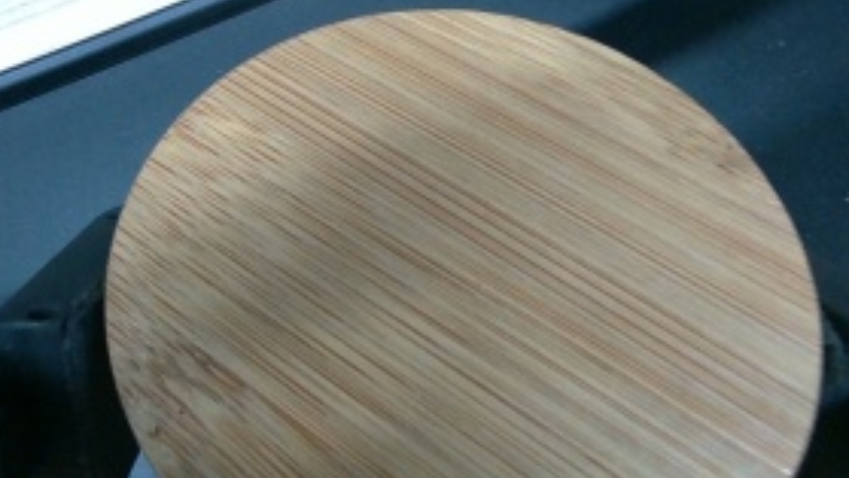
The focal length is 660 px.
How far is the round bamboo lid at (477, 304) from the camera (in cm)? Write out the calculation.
True span ≈ 7.6 cm
Endpoints: (108, 304), (817, 304)
Span in pixels = 817 − 108 = 709 px
Distance from the camera = focal length × true span / span in pixels = 660 × 7.6 / 709 = 7.1 cm
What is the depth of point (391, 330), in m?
0.070
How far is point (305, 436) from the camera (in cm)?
6.6
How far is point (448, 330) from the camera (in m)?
0.070
